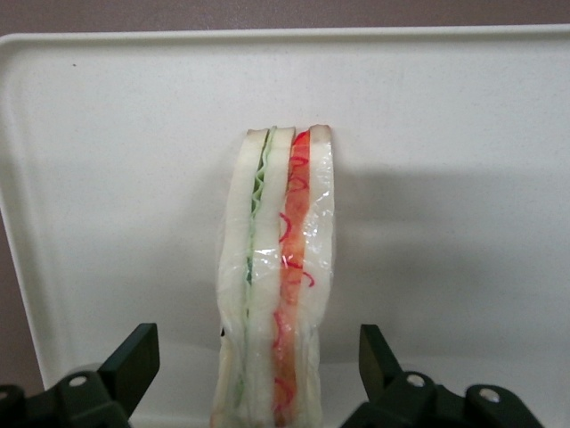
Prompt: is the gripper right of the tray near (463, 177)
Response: no

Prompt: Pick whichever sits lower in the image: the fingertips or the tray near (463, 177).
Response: the fingertips

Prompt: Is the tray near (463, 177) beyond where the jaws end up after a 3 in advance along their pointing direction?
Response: no

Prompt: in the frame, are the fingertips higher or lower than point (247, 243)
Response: lower

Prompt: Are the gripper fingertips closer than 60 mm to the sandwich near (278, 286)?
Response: yes

